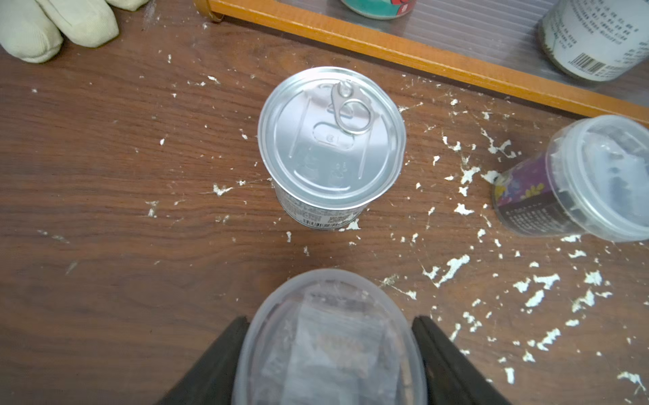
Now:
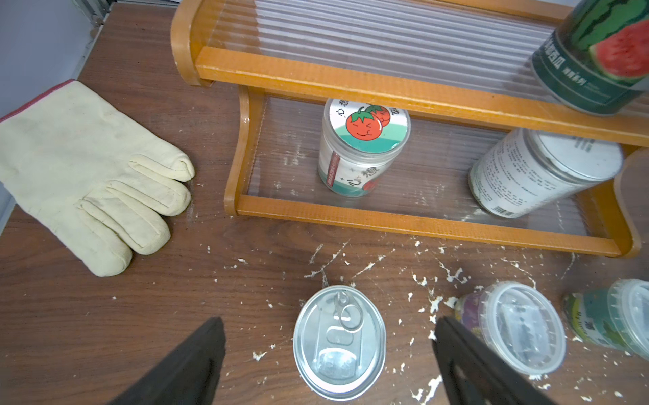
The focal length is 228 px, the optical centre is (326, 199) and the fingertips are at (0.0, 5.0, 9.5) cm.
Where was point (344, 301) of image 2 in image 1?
[347, 93]
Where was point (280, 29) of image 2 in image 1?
out of view
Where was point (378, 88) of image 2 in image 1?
out of view
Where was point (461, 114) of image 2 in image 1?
out of view
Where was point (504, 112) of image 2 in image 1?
out of view
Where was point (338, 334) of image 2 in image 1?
[332, 133]
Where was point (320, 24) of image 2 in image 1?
out of view
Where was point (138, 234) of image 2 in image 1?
[68, 9]
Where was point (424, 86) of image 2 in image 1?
out of view
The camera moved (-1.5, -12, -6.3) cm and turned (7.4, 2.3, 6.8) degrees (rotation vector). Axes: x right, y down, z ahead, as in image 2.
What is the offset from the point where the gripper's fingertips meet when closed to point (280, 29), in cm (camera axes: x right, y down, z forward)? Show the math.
Match in image 1: out of view, so can't triangulate
Depth by eye ~ 16.9 cm
Right of the camera ~ -3.4 cm
Down from the camera ~ -11.9 cm
From the fingertips = (right, down, depth) - fingertips = (-3.4, -11.9, 16.9) - (0.0, 5.0, 9.5) = (-3.4, -16.9, 7.4) cm
Between the fingers? no
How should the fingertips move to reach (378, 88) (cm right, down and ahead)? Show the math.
Match in image 1: out of view, so can't triangulate
Depth by eye ~ 15.2 cm
Right of the camera ~ 3.4 cm
Down from the camera ~ -7.0 cm
From the fingertips = (right, down, depth) - fingertips = (3.4, -7.0, 15.2) - (0.0, 5.0, 9.5) = (3.4, -12.0, 5.7) cm
Between the fingers? no
